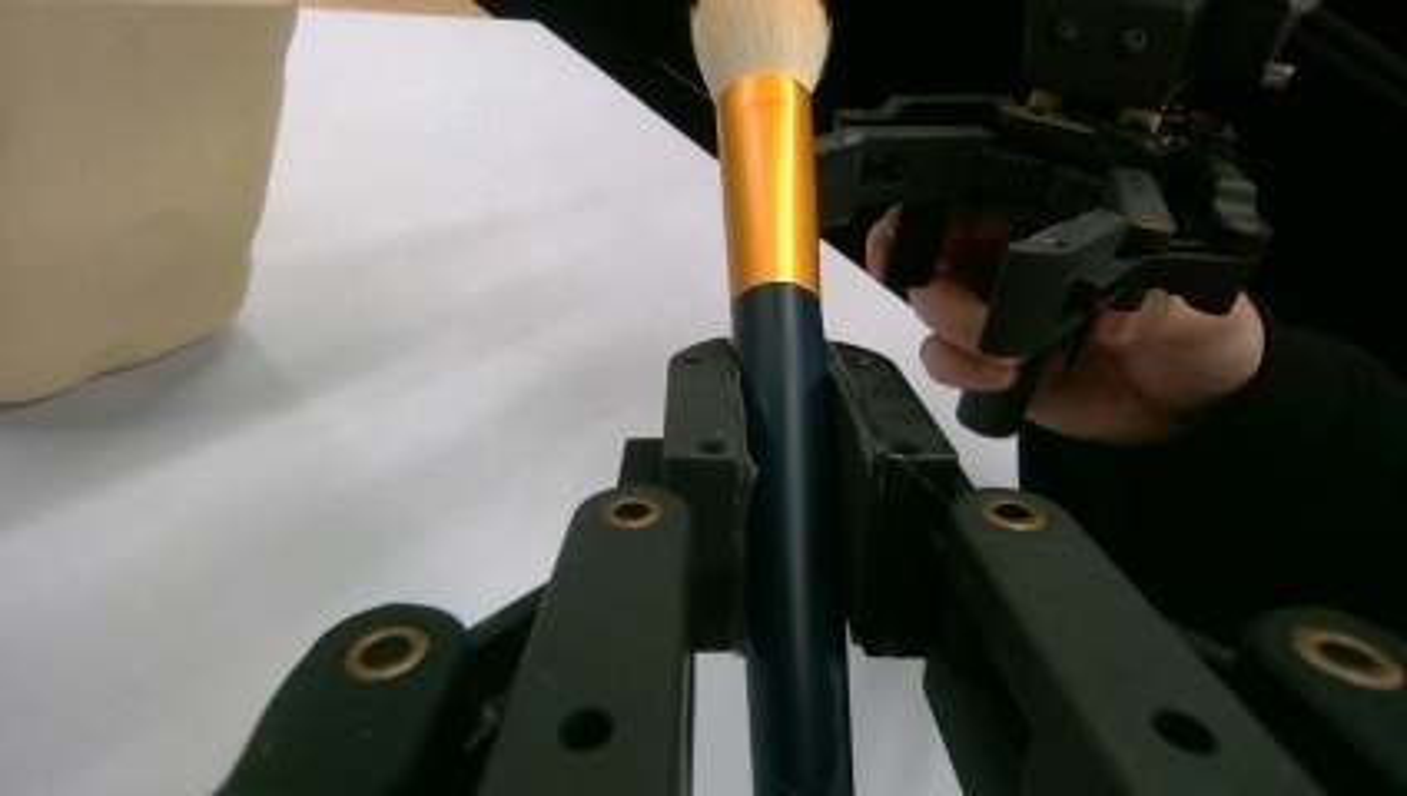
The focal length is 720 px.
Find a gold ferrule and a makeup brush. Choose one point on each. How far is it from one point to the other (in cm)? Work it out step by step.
Gold ferrule: pixel (764, 104), depth ~ 10.9 cm
Makeup brush: pixel (758, 38), depth ~ 11.1 cm
Difference across the image ~ 1.1 cm
Depth difference = 11.1 - 10.9 = 0.2 cm
Total distance = sqrt(difference across the image**2 + depth difference**2) = sqrt(1.1**2 + 0.2**2) = 1.1 cm
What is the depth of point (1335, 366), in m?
0.263
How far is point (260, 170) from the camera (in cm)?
19.1
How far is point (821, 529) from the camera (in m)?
0.090
